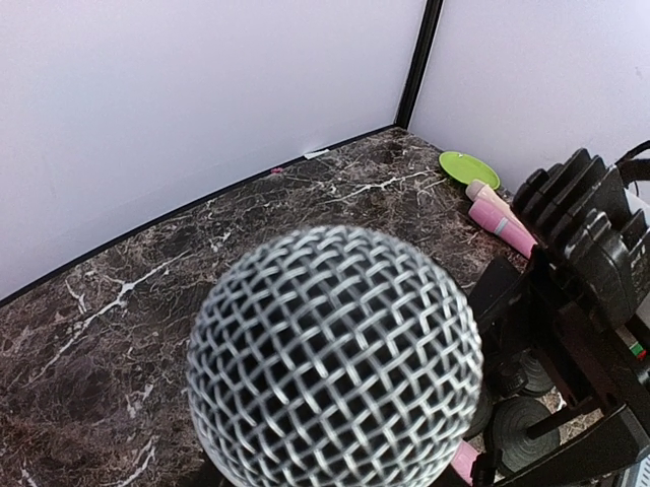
Query: Taking depth into account, what's the distance between pixel (430, 112) and pixel (63, 79)? Use centimetres.
Result: Around 84.3 cm.
Query: From the camera's point of view, which is nearer: pixel (63, 79) or pixel (430, 112)?
Result: Pixel (63, 79).
Query: Who's farther from the camera here, pixel (408, 118) or pixel (197, 237)?
Result: Pixel (408, 118).
Query: Range to pixel (51, 149)? Use centimetres.
Result: Around 33.1 cm.
Query: How far away does pixel (503, 279) sit from the point where this was shot? Use centimetres.
Result: Around 14.1 cm.
